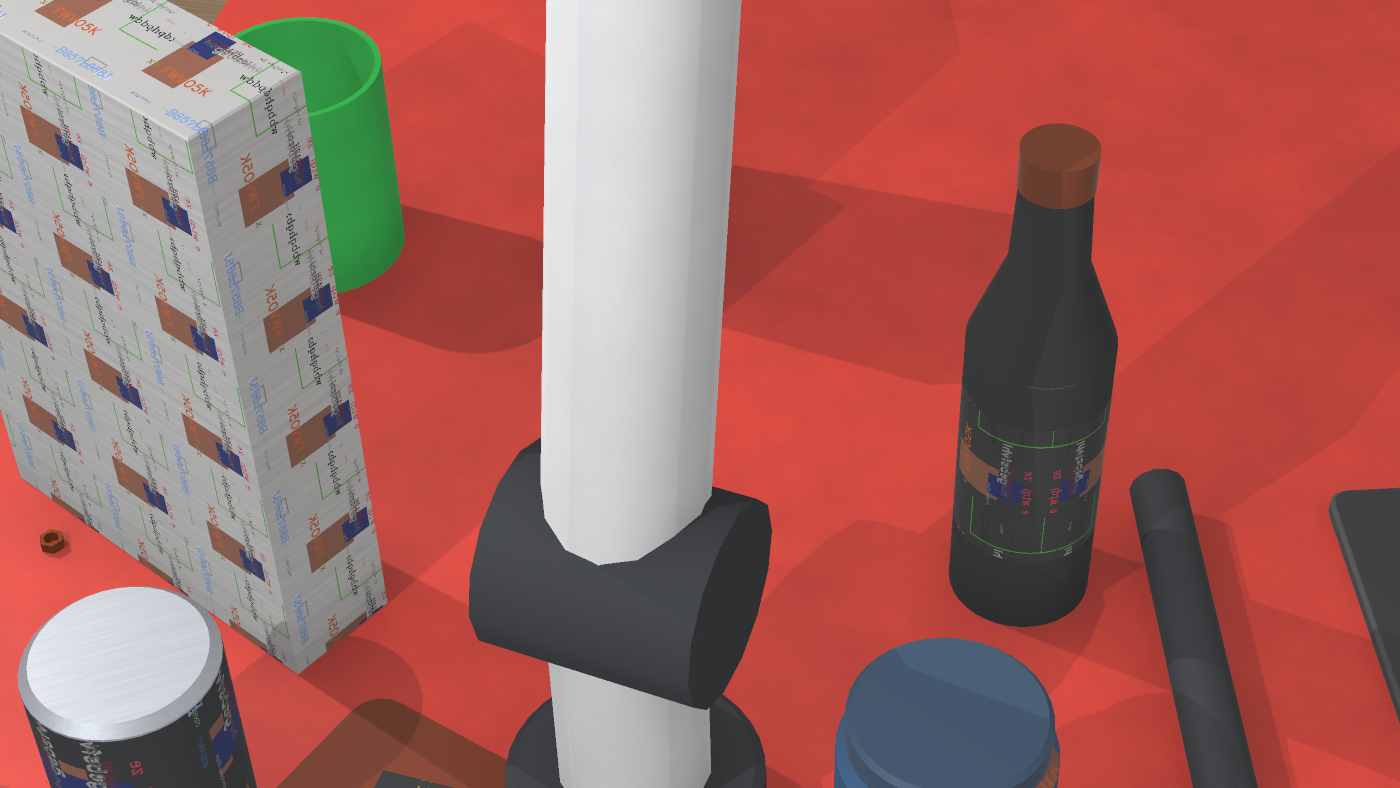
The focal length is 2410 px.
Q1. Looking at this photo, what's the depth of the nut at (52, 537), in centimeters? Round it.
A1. 107

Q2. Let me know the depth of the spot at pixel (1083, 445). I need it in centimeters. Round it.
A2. 96

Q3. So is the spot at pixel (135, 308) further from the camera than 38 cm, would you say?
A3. yes

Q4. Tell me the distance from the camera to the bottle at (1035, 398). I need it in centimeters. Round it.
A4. 93

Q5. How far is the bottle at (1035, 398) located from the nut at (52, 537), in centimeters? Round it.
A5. 44

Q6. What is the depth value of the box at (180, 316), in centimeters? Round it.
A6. 90

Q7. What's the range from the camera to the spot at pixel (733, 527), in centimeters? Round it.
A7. 82

